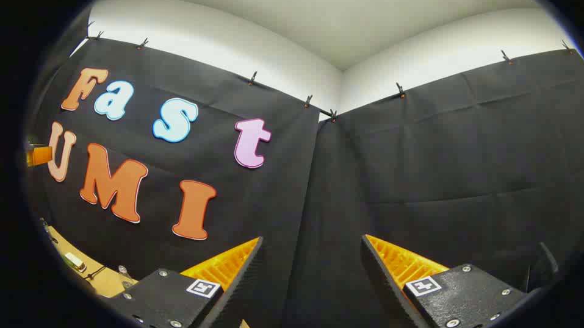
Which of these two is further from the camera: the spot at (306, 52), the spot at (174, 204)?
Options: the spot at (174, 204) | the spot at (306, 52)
the spot at (306, 52)

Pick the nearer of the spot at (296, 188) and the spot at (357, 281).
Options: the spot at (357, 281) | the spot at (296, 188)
the spot at (357, 281)

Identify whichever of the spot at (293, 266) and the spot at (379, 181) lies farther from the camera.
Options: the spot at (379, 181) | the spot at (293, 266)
the spot at (293, 266)

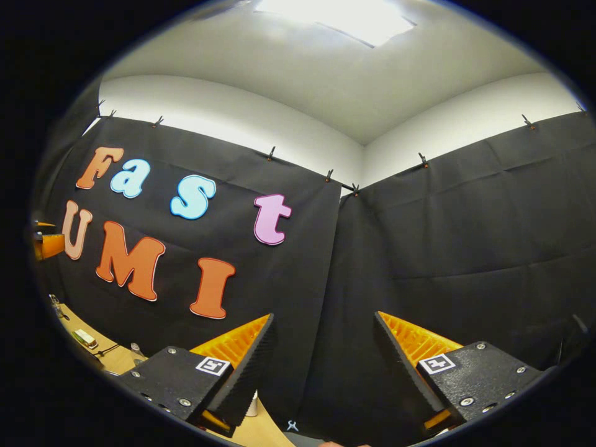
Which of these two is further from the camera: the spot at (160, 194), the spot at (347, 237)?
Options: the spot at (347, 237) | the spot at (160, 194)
the spot at (347, 237)

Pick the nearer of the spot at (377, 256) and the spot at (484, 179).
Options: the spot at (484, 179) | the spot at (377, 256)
the spot at (484, 179)

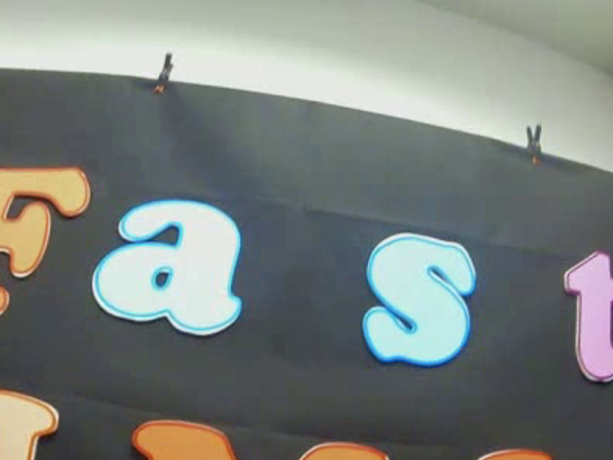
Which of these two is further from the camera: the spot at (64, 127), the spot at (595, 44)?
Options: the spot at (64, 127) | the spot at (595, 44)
the spot at (595, 44)

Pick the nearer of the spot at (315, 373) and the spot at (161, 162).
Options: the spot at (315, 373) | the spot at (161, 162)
the spot at (315, 373)

